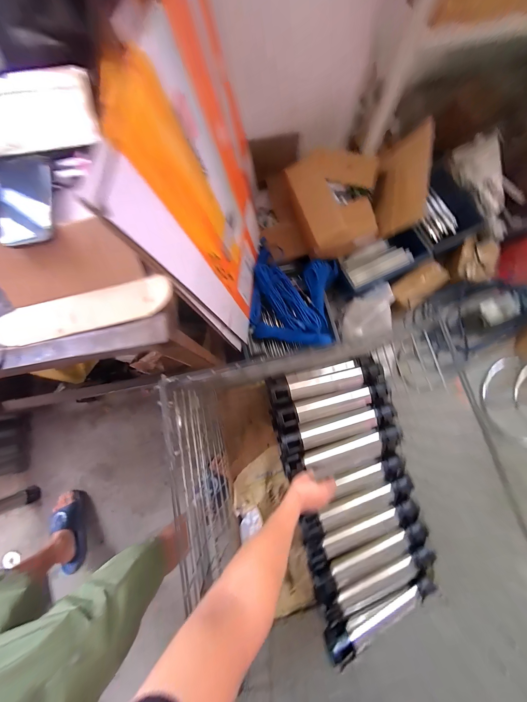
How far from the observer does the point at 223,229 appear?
25.22 inches

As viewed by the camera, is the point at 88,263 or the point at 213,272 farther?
the point at 213,272

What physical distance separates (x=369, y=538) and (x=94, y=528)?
1.124 m

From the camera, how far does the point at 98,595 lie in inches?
17.50

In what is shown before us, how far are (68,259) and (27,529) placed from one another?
5.054ft

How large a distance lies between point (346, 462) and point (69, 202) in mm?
901

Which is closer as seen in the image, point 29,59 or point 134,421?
point 29,59

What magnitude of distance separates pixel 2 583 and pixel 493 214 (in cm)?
211.9

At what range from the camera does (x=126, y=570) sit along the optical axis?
0.497 m

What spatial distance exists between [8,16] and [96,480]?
135.7cm

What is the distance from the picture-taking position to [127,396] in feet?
3.747

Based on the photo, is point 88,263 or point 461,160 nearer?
point 88,263

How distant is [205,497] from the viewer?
2.045 ft

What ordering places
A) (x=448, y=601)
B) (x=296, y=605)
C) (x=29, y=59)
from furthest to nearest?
1. (x=296, y=605)
2. (x=448, y=601)
3. (x=29, y=59)

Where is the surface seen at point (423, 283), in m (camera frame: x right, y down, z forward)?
(0.753, -0.319, 1.124)

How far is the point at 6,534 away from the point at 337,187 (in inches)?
86.12

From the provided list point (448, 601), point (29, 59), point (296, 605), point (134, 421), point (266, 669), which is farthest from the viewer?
point (134, 421)

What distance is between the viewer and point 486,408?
1.119 metres

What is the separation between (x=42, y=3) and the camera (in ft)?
1.179

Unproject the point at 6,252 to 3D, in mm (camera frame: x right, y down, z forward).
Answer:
(-438, -168, 408)

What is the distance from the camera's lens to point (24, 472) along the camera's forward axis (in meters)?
1.077

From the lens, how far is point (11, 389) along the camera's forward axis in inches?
43.15

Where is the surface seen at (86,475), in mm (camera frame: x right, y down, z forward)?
(-809, 568, 1089)
